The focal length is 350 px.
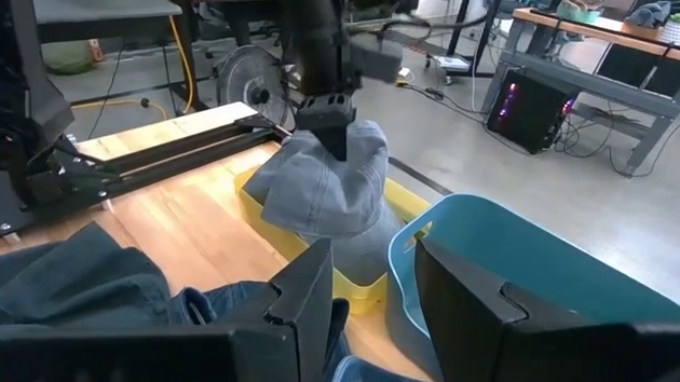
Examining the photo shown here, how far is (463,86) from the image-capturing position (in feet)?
11.933

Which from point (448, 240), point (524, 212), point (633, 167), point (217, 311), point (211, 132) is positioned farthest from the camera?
point (633, 167)

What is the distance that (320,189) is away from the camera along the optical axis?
435 mm

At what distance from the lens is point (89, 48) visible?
3005 mm

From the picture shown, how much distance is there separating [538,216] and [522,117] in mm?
960

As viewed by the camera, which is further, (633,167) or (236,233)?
(633,167)

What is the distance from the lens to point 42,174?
1.485 feet

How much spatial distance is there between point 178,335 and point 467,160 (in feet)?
8.628

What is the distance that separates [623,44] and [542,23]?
0.551 m

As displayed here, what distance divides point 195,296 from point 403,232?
209 mm

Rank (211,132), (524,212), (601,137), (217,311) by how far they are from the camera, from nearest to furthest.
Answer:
(217,311) → (211,132) → (524,212) → (601,137)

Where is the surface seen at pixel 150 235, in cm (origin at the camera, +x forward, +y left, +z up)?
(48.5, 26.1, -6.2)

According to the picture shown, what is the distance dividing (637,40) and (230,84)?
8.318ft

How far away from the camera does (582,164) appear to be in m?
2.616

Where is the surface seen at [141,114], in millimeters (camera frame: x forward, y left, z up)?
(2528, 1423, 548)

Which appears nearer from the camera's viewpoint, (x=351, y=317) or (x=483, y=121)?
(x=351, y=317)

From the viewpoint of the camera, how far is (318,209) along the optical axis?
1.402 ft

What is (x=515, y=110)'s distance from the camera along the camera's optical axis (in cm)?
268.8

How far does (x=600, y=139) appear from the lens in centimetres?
297.5

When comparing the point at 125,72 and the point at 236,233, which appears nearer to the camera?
the point at 236,233

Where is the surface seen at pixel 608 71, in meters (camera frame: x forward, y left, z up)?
(2.575, -2.029, 0.902)

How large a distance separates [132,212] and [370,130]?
368mm

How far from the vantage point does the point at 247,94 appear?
6.917 ft
